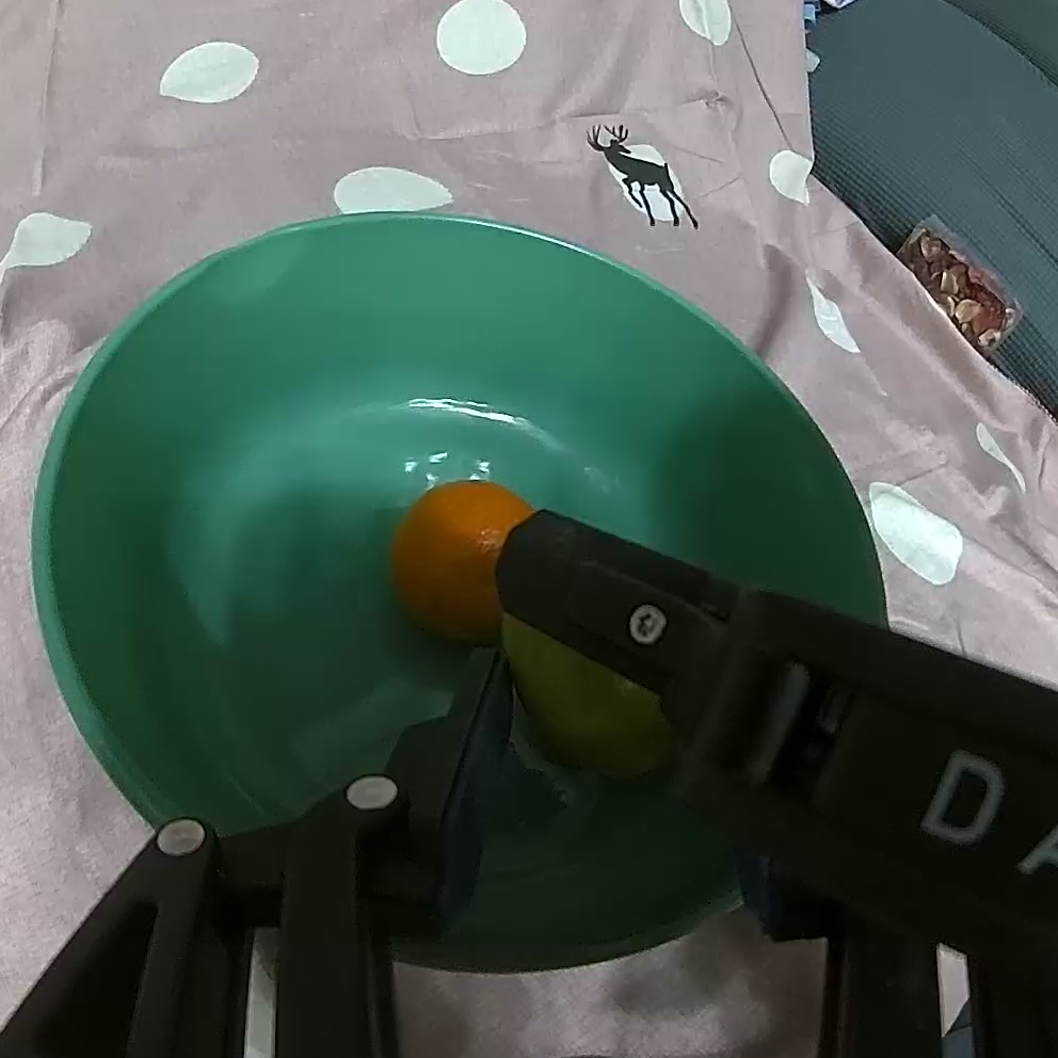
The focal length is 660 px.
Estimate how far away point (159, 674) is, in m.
0.12
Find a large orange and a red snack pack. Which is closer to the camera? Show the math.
Large orange: at (450, 538), depth ≈ 16.5 cm
Red snack pack: at (965, 288), depth ≈ 48.5 cm
Comparison: 16.5 < 48.5
Closer: large orange
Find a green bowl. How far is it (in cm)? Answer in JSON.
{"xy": [237, 457], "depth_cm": 18.1}
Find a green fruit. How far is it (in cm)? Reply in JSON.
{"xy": [598, 721], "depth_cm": 10.8}
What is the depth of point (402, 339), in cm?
21.0
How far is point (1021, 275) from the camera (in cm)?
49.6
